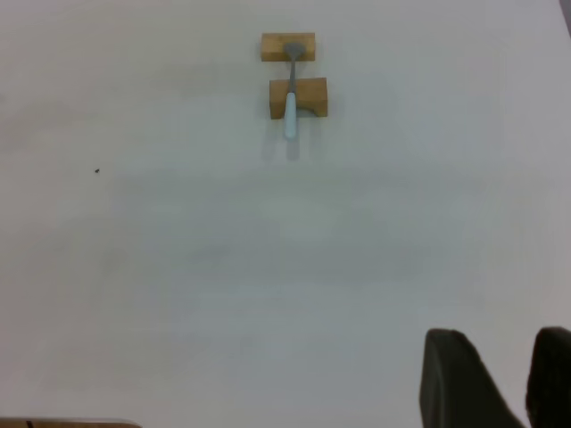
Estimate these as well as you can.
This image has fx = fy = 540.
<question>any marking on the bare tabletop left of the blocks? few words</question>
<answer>a small dark speck</answer>
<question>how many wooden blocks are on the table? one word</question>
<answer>Two</answer>
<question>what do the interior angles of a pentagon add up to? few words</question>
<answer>540 degrees</answer>
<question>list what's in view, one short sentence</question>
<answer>Two brown wooden blocks, a thin utensil with a light blue handle and a dark end, a pale tabletop, and black gripper fingers.</answer>
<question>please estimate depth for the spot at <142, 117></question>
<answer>around 58.9 cm</answer>
